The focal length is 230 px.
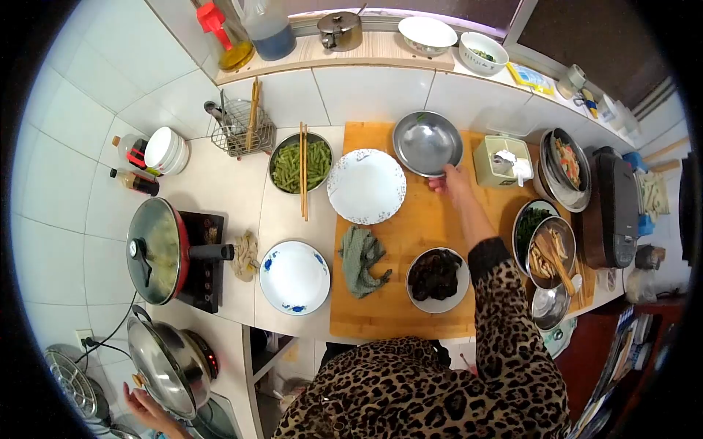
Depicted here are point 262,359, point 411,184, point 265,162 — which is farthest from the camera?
point 262,359

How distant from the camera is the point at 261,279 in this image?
1.733 ft

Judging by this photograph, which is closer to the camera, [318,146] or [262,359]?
[318,146]

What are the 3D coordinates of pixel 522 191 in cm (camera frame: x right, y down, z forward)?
(48.9, -5.4, 52.5)

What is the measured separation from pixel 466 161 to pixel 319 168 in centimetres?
38.9

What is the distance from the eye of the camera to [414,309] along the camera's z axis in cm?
48.4

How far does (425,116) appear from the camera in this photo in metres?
0.501

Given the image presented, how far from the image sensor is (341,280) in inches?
20.17

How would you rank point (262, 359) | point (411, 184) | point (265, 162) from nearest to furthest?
1. point (411, 184)
2. point (265, 162)
3. point (262, 359)

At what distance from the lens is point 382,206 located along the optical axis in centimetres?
52.6

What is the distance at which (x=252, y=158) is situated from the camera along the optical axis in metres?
0.625

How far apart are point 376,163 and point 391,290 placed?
1.013 feet

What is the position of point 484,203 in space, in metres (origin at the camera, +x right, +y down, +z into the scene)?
(0.345, -0.017, 0.531)

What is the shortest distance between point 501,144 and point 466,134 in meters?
0.107

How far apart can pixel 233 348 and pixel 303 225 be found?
0.456m

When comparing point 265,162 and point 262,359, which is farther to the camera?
point 262,359

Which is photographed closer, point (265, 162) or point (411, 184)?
point (411, 184)

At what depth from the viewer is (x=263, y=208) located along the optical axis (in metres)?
0.592

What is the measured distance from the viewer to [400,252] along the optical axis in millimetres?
517

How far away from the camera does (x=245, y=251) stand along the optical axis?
55.2 cm

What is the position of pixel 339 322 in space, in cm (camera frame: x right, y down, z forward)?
(-3.8, 27.0, 49.5)

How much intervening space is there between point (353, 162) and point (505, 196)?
0.433 m

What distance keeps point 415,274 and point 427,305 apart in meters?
0.083
